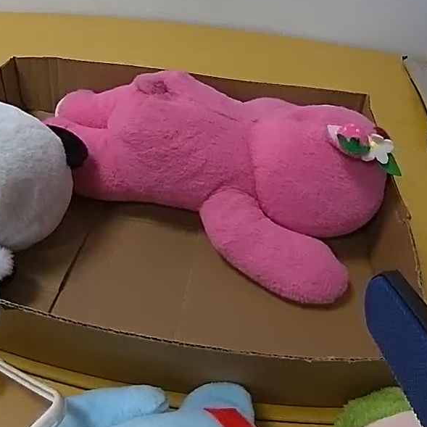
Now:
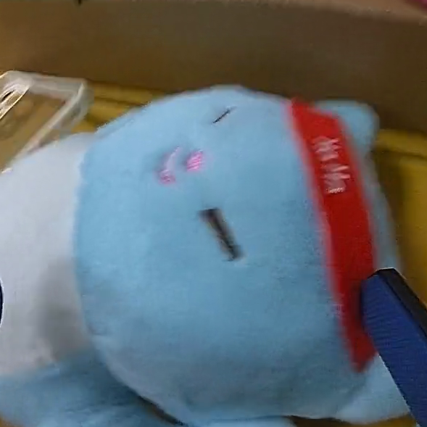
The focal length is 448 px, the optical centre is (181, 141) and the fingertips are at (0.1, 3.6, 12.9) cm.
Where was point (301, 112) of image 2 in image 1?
out of view
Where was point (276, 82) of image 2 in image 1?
[171, 375]
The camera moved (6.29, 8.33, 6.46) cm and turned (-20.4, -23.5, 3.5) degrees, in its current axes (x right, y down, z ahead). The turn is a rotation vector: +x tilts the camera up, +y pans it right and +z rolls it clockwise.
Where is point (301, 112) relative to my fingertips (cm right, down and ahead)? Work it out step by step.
In image 1: out of view, so can't triangulate
Depth by eye: about 13.3 cm
Right of the camera = (x - centre x) * depth / focal length = (301 - 181) * 13.3 / 448 = 3.6 cm
Down from the camera = (y - centre y) * depth / focal length = (112 - 141) * 13.3 / 448 = -0.9 cm
Offset = (right, down, depth) - fingertips = (3.6, -0.9, 13.3) - (0.1, 3.6, 12.9) = (3.5, -4.5, 0.4) cm
Between the fingers? no
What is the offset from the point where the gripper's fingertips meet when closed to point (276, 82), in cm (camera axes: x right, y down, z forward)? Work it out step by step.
In image 1: (171, 375)
Lens distortion: too large to triangulate
Depth by eye: about 21.9 cm
Right of the camera: about 4.8 cm
Down from the camera: about -3.0 cm
Offset = (right, down, depth) - fingertips = (4.8, -3.0, 21.9) - (0.1, 3.6, 12.9) = (4.7, -6.6, 9.0) cm
Between the fingers? no
